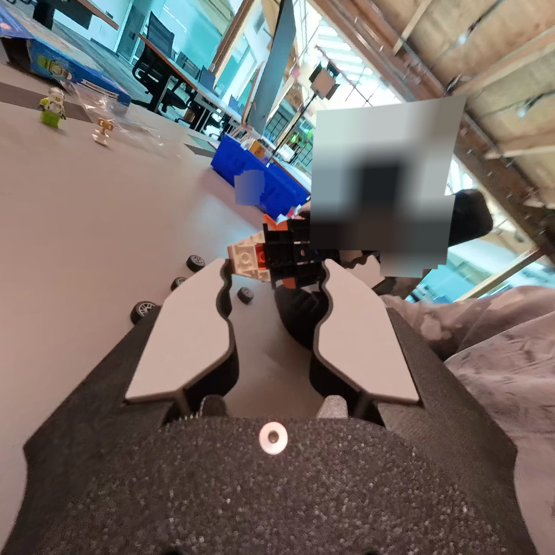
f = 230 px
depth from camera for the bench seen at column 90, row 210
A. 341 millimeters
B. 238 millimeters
B
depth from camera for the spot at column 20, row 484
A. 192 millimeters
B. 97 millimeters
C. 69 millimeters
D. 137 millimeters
B
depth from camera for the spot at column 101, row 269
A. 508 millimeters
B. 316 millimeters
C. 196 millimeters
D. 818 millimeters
C
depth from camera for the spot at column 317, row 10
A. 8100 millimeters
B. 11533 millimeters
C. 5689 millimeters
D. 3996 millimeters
D
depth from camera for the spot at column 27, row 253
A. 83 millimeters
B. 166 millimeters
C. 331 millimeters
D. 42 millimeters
B
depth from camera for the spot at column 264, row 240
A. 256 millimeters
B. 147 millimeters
B
